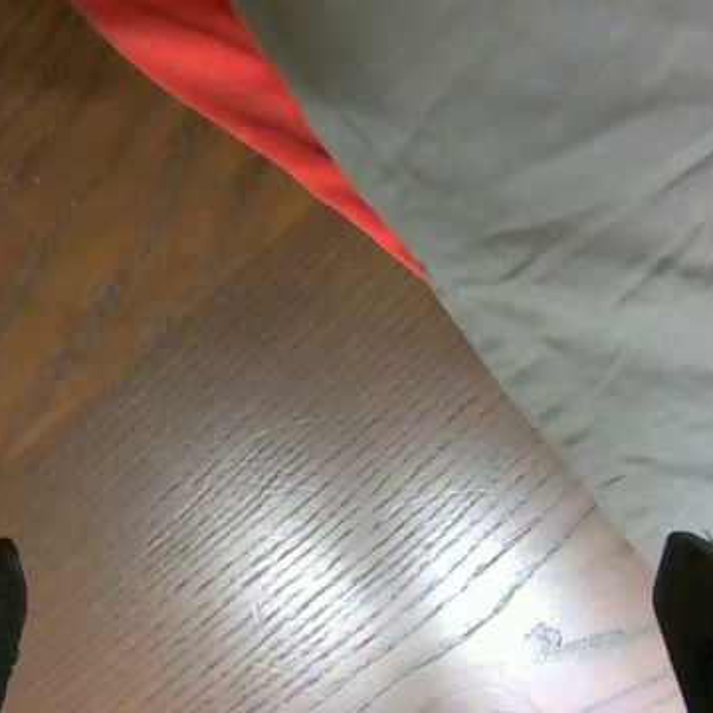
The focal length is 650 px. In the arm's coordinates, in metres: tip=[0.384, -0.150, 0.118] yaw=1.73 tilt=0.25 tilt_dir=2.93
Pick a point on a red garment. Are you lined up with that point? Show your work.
Red garment: pixel (185, 38)
Where the gripper would land: (302, 385)
Error right in the image ≈ -0.034 m
Error up in the image ≈ 0.106 m
Image right, in the arm's axes = (cos(yaw), sin(yaw)) = (cos(1.73), sin(1.73)) = (-0.159, 0.987)
Image up, in the arm's axes = (-sin(yaw), cos(yaw)) = (-0.987, -0.159)
Move = error right × image right + error up × image up = -0.034 × (-0.159, 0.987) + 0.106 × (-0.987, -0.159) = (-0.099, -0.050) m
New position = tip + move = (0.384, -0.150) + (-0.099, -0.050) = (0.285, -0.200) m
Distance to move = √((-0.099)² + (-0.050)²) = 0.111 m
Lined up (within 0.02 m)? 0.111 ≥ 0.02, so no
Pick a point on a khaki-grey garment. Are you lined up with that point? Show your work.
Khaki-grey garment: pixel (664, 175)
Where the gripper would land: (302, 385)
Error right in the image ≈ 0.108 m
Error up in the image ≈ 0.069 m
Image right, in the arm's axes = (cos(yaw), sin(yaw)) = (cos(1.73), sin(1.73)) = (-0.159, 0.987)
Image up, in the arm's axes = (-sin(yaw), cos(yaw)) = (-0.987, -0.159)
Move = error right × image right + error up × image up = 0.108 × (-0.159, 0.987) + 0.069 × (-0.987, -0.159) = (-0.085, 0.096) m
New position = tip + move = (0.384, -0.150) + (-0.085, 0.096) = (0.299, -0.054) m
Distance to move = √((-0.085)² + 0.096²) = 0.128 m
Lined up (within 0.02 m)? 0.128 ≥ 0.02, so no
